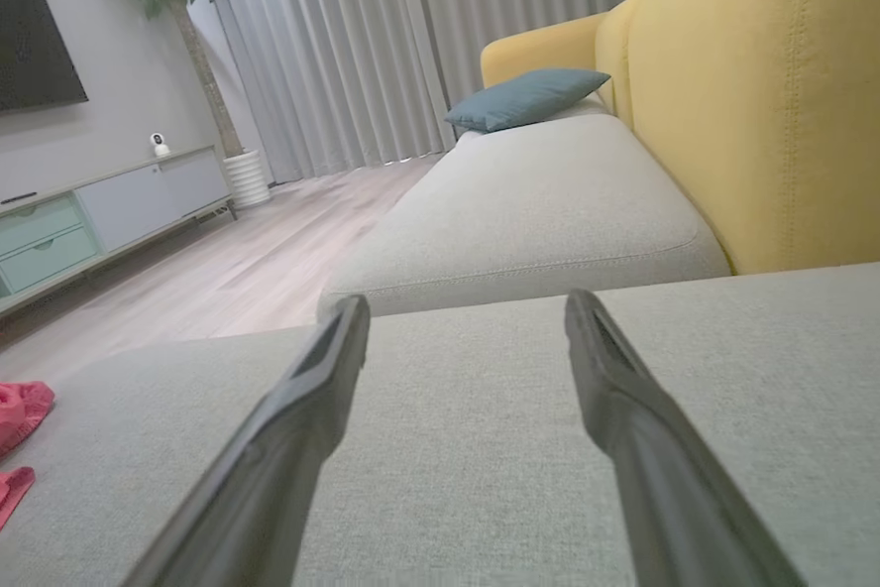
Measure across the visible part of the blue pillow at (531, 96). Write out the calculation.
Actual span ≈ 51.3 cm
Opposite edges: (459, 125), (598, 71)
Span in pixels = √((598 - 459)² + (125 - 71)²) = 149 px
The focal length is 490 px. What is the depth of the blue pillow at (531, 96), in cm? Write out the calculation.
Distance from the camera = focal length · actual span / span in pixels = 490 · 51.3 / 149 = 168.7 cm
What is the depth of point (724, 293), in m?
0.375
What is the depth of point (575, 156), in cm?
96.7
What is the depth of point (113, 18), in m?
2.823
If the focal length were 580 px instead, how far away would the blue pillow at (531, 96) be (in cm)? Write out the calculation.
Distance from the camera = focal length · actual span / span in pixels = 580 · 51.3 / 149 = 199.7 cm
